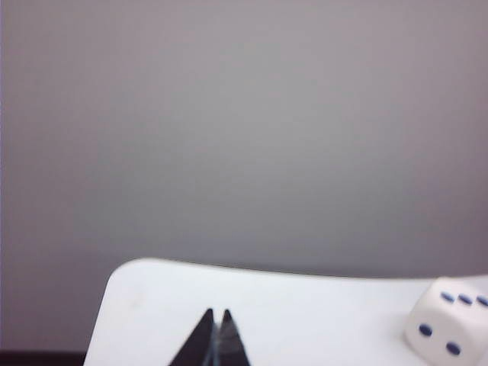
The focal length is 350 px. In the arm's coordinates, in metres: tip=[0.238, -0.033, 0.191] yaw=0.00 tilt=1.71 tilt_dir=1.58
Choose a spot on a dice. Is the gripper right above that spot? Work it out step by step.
Dice: at (446, 328)
Spot straight below the gripper: below the picture
Error right in the picture ≈ 0.258 m
Error up in the picture ≈ 0.236 m
Picture right, in the arm's axes = (cos(yaw), sin(yaw)) = (cos(0.00), sin(0.00)) = (1.000, 0.000)
Picture up, in the arm's axes = (-sin(yaw), cos(yaw)) = (0.000, 1.000)
Move = error right · picture right + error up · picture up = 0.258 · (1.000, 0.000) + 0.236 · (0.000, 1.000) = (0.258, 0.236) m
Target = tip + move = (0.238, -0.033) + (0.258, 0.236) = (0.496, 0.203) m
Distance to move = √(0.258² + 0.236²) = 0.350 m
Lined up (within 0.02 m)? 0.350 ≥ 0.02, so no
